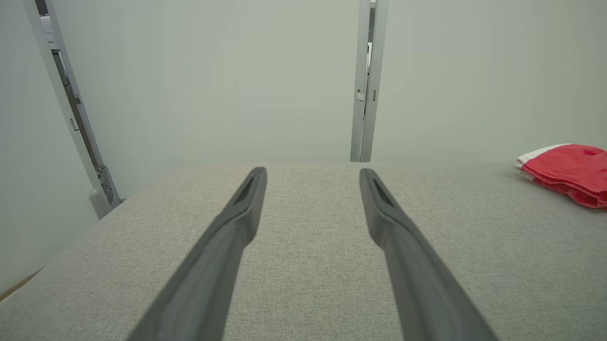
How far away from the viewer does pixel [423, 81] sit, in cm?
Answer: 75 cm.
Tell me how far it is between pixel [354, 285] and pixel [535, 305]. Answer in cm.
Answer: I get 18 cm.
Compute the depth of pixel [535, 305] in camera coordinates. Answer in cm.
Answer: About 22 cm.
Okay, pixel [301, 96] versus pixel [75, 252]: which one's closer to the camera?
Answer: It's pixel [75, 252].
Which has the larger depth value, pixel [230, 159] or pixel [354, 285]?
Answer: Pixel [230, 159] is the more distant one.
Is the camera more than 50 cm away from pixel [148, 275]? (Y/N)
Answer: N
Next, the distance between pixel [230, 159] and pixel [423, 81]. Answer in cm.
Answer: Approximately 73 cm.
